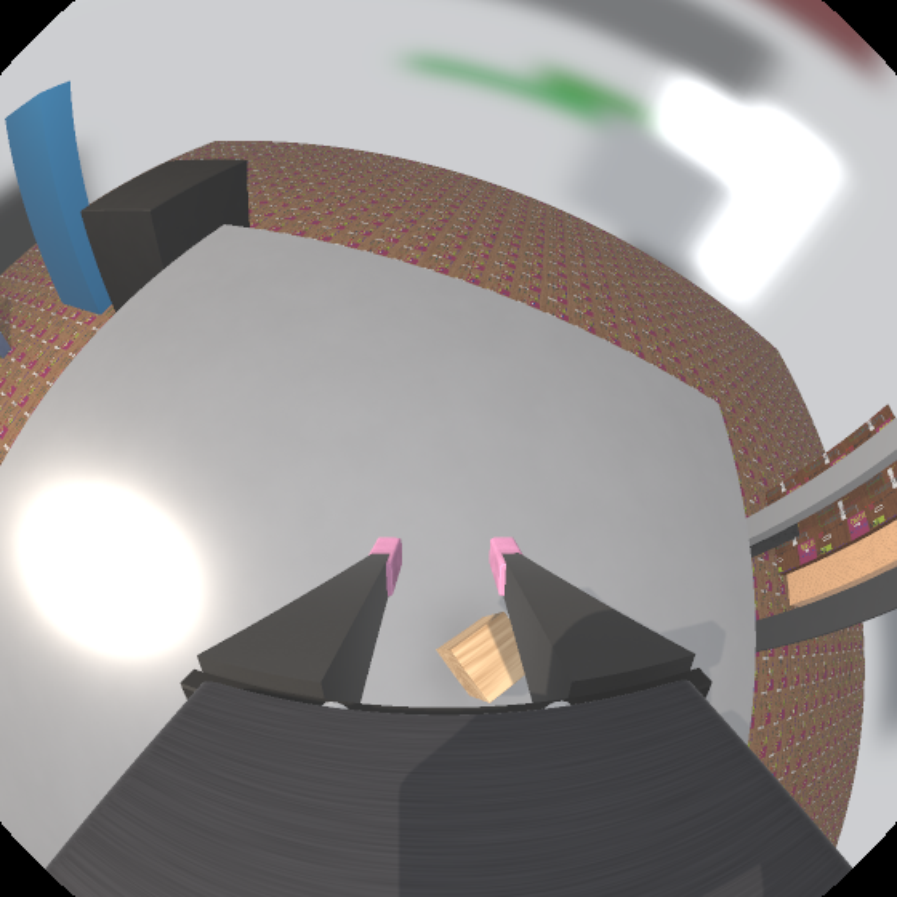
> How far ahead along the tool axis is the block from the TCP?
Roughly 2.8cm.
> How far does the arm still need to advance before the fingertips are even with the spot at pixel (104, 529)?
Roughly 3.5cm.
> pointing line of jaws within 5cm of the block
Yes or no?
No.
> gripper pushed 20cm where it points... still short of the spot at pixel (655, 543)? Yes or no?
No.
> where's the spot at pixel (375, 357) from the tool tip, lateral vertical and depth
6.6cm to the left, 11.5cm up, 19.0cm forward.
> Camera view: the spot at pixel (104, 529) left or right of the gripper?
Left.
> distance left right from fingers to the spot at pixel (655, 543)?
20.1cm to the right.
